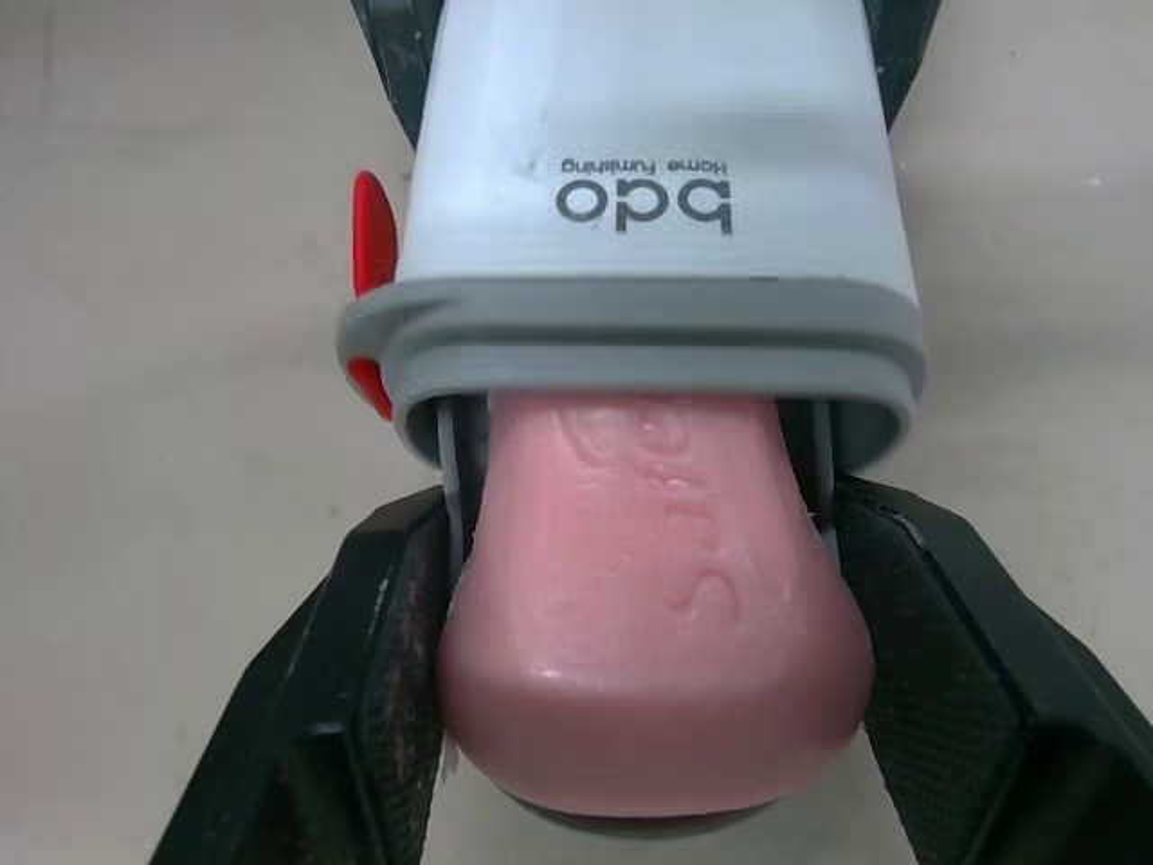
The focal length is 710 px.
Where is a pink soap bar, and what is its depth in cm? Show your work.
Position in the image: (658, 653)
Endpoints: (652, 816), (661, 399)
Apparent span = √((661 - 652)² + (816 - 399)²) = 417 px
Real span ≈ 4.3 cm
Distance = focal length · real span / apparent span = 710 · 4.3 / 417 = 7.3 cm
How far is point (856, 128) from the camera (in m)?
0.091
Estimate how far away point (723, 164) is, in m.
0.086
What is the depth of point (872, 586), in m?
0.082
